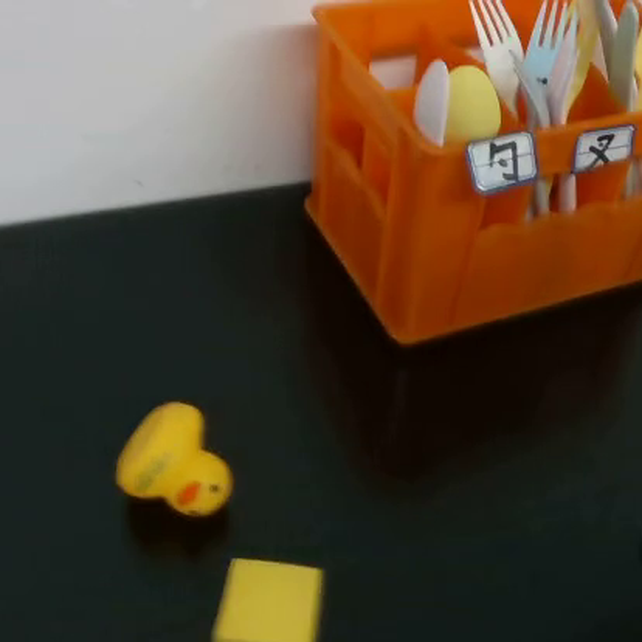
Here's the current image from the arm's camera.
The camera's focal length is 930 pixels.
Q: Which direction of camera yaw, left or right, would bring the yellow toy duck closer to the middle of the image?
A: Left.
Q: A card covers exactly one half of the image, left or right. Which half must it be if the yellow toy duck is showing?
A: Right.
